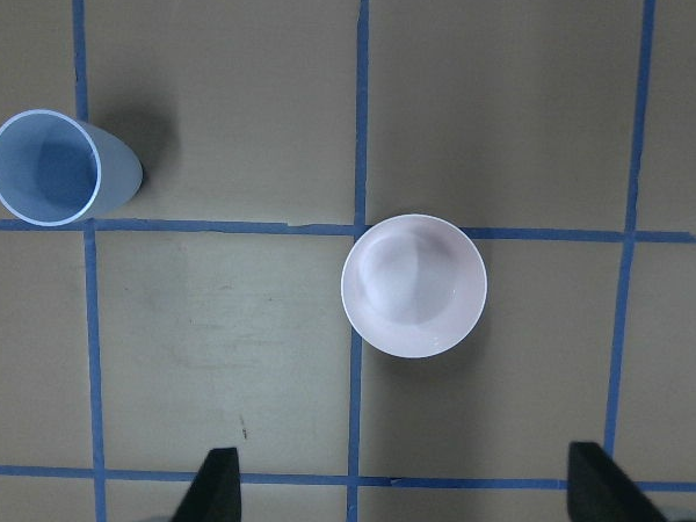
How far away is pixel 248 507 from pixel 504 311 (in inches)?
12.06

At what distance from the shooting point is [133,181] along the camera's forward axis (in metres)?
0.448

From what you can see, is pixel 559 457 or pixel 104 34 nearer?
pixel 104 34

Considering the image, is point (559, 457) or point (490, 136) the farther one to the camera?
point (559, 457)

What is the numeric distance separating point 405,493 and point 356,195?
0.942 ft

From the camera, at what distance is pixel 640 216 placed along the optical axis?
47.2cm

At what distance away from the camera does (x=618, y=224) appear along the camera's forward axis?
1.554ft

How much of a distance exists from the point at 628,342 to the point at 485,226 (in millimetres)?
171

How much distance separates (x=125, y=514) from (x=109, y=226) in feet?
0.911

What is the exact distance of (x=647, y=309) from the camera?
0.483 metres

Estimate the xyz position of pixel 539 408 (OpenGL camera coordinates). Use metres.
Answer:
(0.179, -0.138, -0.499)

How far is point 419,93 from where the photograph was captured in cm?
46.3

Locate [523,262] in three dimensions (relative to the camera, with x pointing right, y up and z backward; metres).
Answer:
(0.158, -0.002, -0.480)

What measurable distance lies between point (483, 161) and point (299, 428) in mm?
296

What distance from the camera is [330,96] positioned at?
46.4 centimetres

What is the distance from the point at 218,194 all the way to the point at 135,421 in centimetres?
22.9

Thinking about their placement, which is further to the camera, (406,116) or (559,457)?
(559,457)

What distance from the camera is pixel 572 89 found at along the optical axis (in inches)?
18.08

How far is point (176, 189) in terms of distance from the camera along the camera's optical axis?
0.478 meters

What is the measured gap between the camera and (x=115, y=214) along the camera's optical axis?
48.3 centimetres

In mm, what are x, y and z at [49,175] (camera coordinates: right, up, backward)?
(-240, 69, -437)
